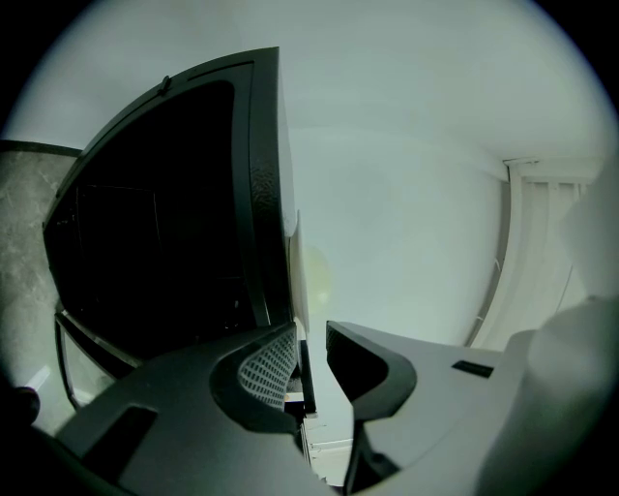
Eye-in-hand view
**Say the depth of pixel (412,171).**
Roughly 59.0 cm from the viewpoint.

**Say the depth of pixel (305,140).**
Roughly 50.9 cm from the viewpoint.

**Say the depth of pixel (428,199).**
Roughly 63.3 cm from the viewpoint.

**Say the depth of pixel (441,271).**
Roughly 74.6 cm from the viewpoint.

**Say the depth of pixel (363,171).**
Roughly 57.4 cm from the viewpoint.

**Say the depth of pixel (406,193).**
Roughly 61.4 cm from the viewpoint.

